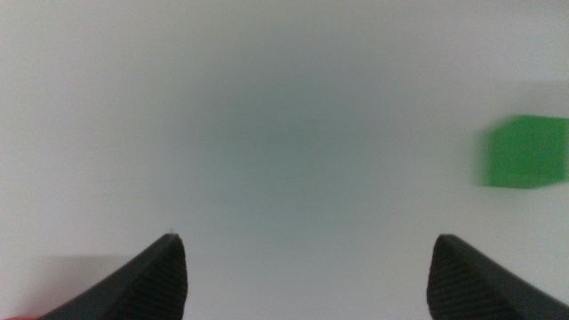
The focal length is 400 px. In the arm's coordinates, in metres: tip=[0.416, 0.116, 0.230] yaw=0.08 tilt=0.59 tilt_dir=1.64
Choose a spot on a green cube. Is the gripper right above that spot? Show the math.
Green cube: at (528, 141)
Where the gripper would land: (290, 259)
Gap right in the picture ≈ 0.183 m
Gap up in the picture ≈ 0.090 m
Picture right, in the arm's axes = (cos(yaw), sin(yaw)) = (cos(0.08), sin(0.08)) = (0.997, 0.080)
Picture up, in the arm's axes = (-sin(yaw), cos(yaw)) = (-0.080, 0.997)
Move = gap right · picture right + gap up · picture up = 0.183 · (0.997, 0.080) + 0.090 · (-0.080, 0.997) = (0.175, 0.104) m
New position = tip + move = (0.416, 0.116) + (0.175, 0.104) = (0.591, 0.220) m
Distance to move = √(0.175² + 0.104²) = 0.204 m
Lined up (within 0.02 m)? 0.204 ≥ 0.02, so no
